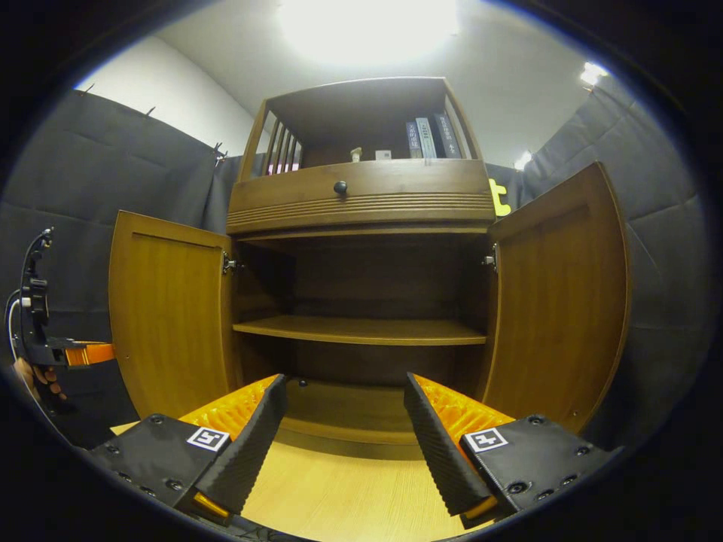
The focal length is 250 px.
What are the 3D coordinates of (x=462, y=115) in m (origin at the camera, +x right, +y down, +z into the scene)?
(0.251, -0.430, 0.438)

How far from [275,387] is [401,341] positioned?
12.66 inches

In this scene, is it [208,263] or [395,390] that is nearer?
[208,263]

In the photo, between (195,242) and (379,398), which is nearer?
(195,242)

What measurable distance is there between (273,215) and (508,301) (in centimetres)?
45.3

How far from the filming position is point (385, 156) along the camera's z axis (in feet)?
2.254

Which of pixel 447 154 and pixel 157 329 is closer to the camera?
pixel 157 329

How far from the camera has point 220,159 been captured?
1.027 metres

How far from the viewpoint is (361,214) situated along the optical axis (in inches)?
16.15

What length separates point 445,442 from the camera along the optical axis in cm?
6.6

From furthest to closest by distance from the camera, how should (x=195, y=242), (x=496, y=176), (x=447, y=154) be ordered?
(x=496, y=176), (x=447, y=154), (x=195, y=242)

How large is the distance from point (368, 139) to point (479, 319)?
752mm

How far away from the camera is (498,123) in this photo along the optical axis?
119.8 centimetres

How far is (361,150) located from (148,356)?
88.7cm

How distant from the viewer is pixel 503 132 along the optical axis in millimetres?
1200

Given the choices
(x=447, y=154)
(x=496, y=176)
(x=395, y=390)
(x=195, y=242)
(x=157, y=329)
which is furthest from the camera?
(x=496, y=176)

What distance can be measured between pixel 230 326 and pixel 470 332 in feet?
1.682

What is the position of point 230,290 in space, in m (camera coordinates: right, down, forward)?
(-0.281, 0.048, 0.466)

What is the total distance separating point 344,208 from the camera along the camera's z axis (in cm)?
41.5

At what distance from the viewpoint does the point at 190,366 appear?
1.132ft

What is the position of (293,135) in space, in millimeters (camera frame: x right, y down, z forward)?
(-242, -569, 739)

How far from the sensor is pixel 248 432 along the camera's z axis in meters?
0.069

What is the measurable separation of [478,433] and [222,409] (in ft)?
0.369
